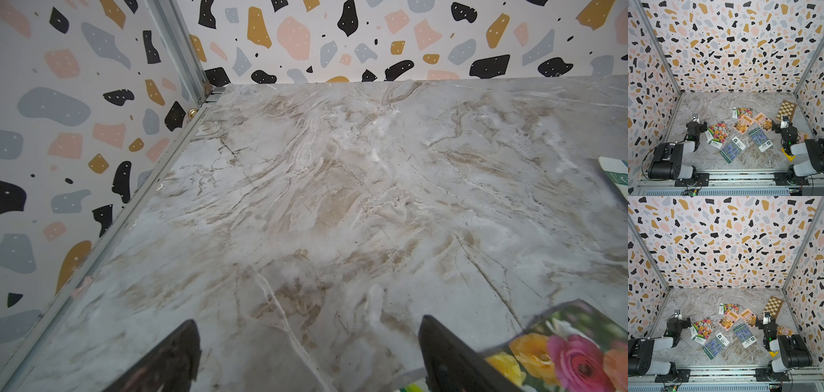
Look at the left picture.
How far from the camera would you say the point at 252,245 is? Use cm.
20.5
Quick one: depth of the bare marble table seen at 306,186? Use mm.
247
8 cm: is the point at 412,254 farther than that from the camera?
yep
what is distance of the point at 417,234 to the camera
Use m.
0.201
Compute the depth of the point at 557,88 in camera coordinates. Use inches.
13.0
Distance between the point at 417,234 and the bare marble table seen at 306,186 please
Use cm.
12.0
